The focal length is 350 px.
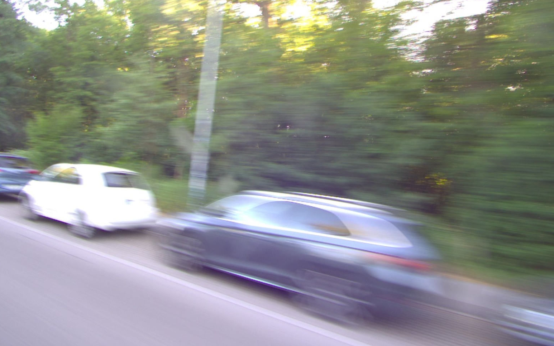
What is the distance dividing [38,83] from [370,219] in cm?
3161

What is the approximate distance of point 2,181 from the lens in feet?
34.1

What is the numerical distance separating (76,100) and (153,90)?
1625 centimetres

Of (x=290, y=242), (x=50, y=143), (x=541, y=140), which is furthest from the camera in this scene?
(x=50, y=143)

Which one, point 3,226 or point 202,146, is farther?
point 202,146

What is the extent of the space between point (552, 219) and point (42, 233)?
34.9 ft

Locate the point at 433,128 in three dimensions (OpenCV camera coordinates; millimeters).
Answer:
(5974, -1637, 13759)

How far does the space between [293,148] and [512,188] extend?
18.8 ft

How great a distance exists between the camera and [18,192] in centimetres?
1066

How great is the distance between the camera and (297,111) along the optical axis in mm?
10978

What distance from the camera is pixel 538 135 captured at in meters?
7.88

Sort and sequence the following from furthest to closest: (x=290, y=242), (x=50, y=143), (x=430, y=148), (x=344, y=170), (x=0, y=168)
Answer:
(x=50, y=143), (x=430, y=148), (x=0, y=168), (x=344, y=170), (x=290, y=242)

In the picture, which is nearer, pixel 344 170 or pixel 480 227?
pixel 480 227

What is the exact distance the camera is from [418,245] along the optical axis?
13.8 ft

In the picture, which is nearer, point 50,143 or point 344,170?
point 344,170

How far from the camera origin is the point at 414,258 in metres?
4.05

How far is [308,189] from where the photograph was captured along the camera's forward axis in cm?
931

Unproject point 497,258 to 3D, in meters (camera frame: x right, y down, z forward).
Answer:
(4.70, 1.76, 7.57)

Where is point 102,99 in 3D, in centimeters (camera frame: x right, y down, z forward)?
(-1325, -536, 2675)

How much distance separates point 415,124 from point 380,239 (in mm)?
9350

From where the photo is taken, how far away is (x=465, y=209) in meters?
8.26

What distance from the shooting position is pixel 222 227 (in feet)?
17.3

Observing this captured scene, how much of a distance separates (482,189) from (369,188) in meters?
2.69
